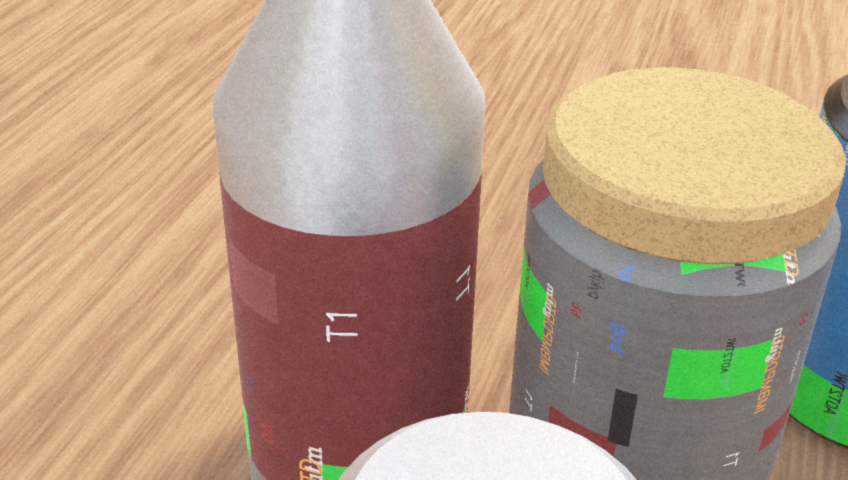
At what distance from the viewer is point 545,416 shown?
11.44 inches

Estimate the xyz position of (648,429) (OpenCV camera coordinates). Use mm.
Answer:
(55, 46, 272)

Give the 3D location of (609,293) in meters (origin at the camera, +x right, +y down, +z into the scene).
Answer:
(0.042, 0.012, 0.254)

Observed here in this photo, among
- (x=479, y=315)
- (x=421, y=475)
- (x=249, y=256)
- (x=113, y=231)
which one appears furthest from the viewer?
(x=113, y=231)

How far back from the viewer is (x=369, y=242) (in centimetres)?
26.6

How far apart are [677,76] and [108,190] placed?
27.9 centimetres

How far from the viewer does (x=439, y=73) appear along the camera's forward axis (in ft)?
0.86

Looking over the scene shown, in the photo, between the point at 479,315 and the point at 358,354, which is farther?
the point at 479,315

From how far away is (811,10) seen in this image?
649 mm

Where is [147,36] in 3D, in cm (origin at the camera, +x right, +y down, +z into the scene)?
(-15.0, -11.0, 60.4)

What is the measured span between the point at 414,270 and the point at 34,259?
22.3 centimetres

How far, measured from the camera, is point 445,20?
628mm

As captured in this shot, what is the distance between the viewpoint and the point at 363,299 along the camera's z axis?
0.905ft

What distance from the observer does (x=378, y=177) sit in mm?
256

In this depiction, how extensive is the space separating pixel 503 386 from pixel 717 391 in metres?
0.13

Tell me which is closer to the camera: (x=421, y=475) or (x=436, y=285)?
(x=421, y=475)

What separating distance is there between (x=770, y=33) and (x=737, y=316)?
1.358 ft

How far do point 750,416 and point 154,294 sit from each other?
0.778ft

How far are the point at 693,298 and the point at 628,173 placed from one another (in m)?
0.03

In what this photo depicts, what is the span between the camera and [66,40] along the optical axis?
59.9cm

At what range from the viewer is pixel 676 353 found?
0.26m

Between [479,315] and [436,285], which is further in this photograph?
[479,315]

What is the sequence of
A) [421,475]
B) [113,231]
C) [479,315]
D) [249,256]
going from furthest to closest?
[113,231], [479,315], [249,256], [421,475]
